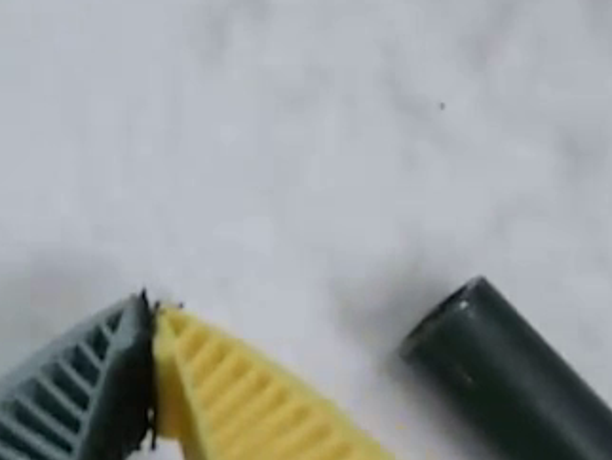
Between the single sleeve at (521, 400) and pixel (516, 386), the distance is 2 mm.
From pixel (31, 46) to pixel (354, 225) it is 65 mm.
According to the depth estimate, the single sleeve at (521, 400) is 128 mm from the camera.
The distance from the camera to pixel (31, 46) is 147 mm.
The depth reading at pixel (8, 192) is 145 mm.
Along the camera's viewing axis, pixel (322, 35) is 148 mm out.
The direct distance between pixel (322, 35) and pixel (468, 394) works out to 63 mm.
